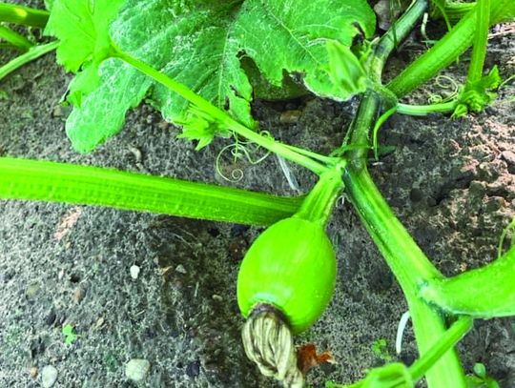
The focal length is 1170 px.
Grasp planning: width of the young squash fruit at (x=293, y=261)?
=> 59 mm
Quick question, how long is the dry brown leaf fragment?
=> 27 mm
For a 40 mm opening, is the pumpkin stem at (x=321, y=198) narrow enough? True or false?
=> true
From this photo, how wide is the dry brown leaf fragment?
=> 19 mm
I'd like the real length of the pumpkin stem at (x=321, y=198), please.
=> 43 mm
